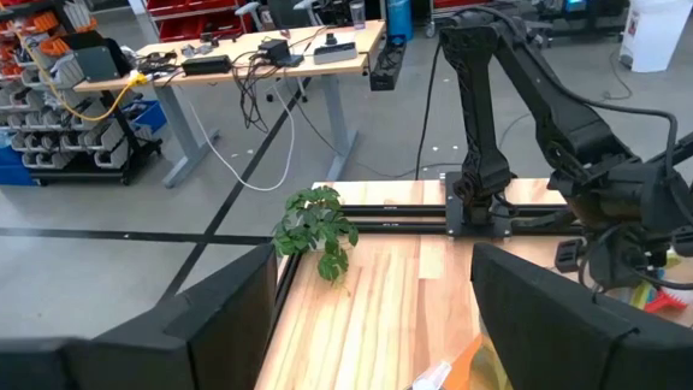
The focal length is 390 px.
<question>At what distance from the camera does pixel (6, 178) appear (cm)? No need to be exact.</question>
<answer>308 cm.</answer>
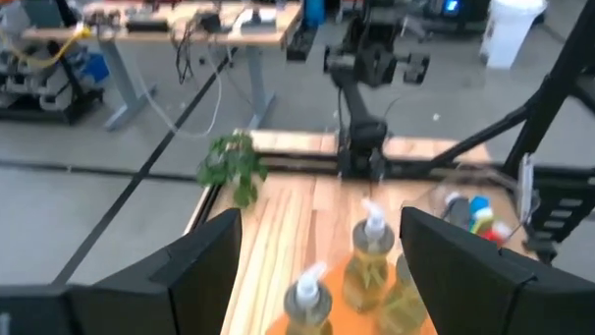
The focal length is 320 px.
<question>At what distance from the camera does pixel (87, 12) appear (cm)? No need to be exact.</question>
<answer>235 cm.</answer>
